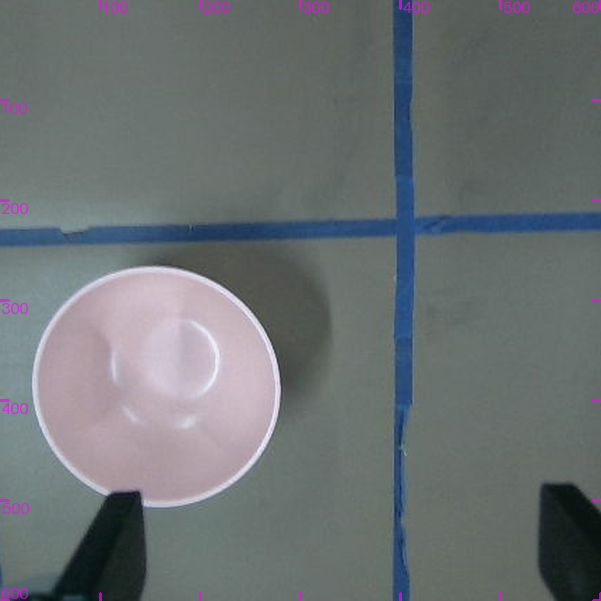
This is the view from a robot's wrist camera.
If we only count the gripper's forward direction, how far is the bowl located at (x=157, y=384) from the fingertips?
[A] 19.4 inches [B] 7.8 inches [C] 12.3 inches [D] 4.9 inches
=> B
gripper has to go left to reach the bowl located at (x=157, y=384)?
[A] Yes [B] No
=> A
